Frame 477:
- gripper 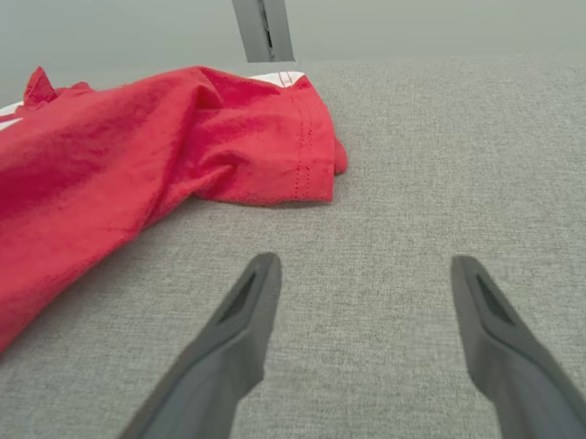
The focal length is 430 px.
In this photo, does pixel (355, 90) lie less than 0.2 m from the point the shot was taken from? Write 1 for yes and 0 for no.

0

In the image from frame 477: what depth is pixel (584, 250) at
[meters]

0.169 m

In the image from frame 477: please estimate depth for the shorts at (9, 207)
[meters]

0.208 m

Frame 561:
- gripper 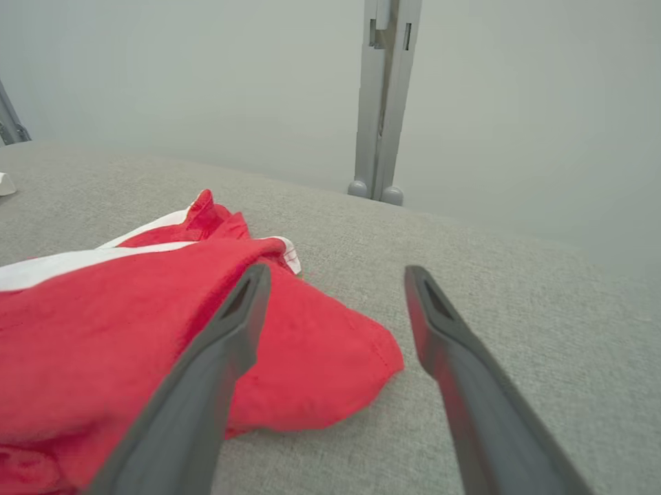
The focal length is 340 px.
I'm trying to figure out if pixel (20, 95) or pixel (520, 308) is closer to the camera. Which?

Pixel (520, 308)

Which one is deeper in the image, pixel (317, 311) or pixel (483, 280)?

Pixel (483, 280)

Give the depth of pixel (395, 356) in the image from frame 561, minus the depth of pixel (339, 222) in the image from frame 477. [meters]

-0.030 m

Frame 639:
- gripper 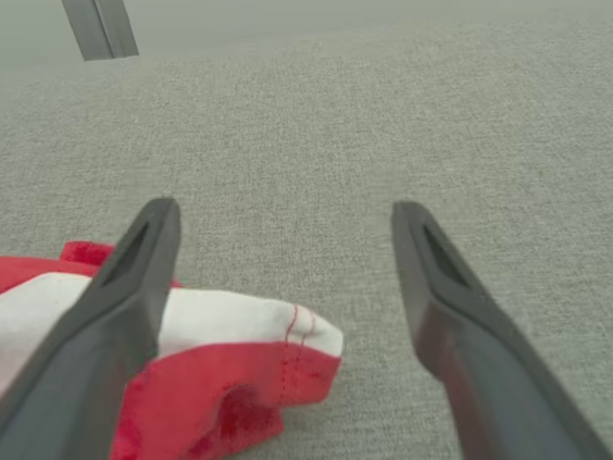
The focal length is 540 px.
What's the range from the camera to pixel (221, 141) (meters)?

0.276 m

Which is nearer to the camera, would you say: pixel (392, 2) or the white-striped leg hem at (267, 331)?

The white-striped leg hem at (267, 331)

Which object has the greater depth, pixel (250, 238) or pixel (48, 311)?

Pixel (250, 238)

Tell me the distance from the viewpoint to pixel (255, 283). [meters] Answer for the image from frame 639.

0.208 m

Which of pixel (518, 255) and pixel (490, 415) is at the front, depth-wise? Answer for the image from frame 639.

Pixel (490, 415)

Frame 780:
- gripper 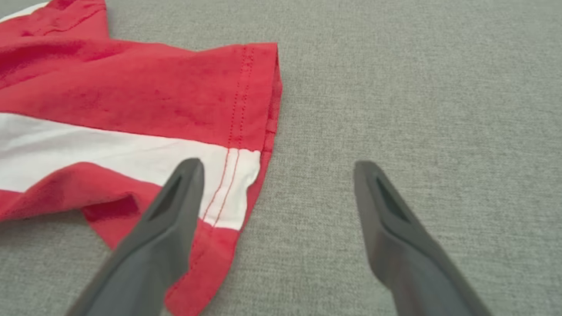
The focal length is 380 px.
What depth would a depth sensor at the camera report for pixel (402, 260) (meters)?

0.079 m

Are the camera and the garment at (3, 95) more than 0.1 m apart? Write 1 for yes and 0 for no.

1

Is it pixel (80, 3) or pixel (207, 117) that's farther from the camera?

Pixel (80, 3)

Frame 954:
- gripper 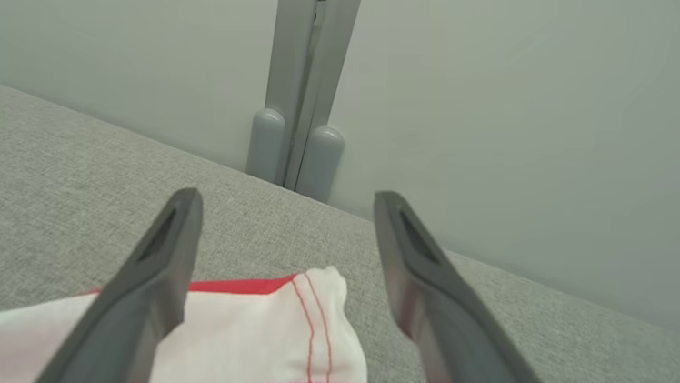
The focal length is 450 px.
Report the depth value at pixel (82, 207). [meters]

0.189 m

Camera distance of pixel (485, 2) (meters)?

0.389 m

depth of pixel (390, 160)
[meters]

0.508 m

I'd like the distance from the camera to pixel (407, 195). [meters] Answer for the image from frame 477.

0.210 m

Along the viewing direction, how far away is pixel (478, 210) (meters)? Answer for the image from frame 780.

0.170 m

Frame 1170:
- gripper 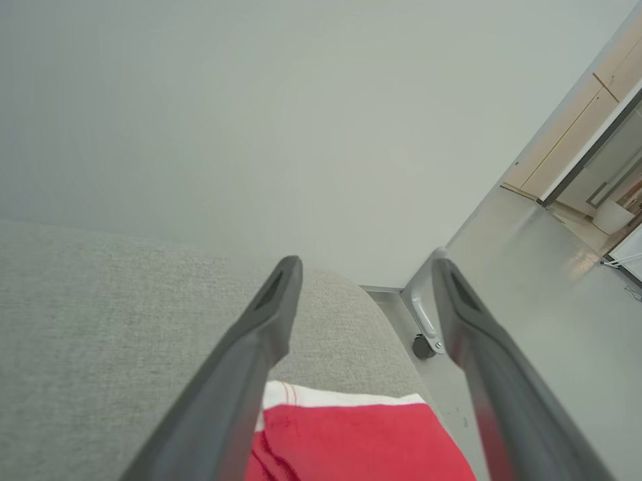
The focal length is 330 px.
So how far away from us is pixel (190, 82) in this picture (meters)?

0.431 m

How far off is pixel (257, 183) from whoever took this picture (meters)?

0.552 m

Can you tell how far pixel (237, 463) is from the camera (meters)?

0.065 m

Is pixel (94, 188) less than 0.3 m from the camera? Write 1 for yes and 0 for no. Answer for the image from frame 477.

1

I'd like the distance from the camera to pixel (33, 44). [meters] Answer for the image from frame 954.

0.509 m

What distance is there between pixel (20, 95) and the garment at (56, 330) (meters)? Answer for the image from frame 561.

1.068 m

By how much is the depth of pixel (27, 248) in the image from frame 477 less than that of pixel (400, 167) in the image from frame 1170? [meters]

0.416 m

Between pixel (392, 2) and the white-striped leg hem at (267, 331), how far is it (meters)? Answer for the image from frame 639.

0.623 m

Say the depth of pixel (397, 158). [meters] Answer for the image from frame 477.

0.235 m

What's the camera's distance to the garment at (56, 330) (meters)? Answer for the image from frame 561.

0.147 m

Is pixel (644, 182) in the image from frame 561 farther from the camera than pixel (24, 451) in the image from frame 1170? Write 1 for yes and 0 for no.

1

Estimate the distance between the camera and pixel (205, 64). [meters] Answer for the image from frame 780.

0.197 m

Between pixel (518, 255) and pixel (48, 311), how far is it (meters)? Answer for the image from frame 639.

0.166 m

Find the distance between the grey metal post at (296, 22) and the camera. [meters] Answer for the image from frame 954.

0.434 m

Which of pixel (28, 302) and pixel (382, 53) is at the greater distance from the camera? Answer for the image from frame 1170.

Pixel (382, 53)

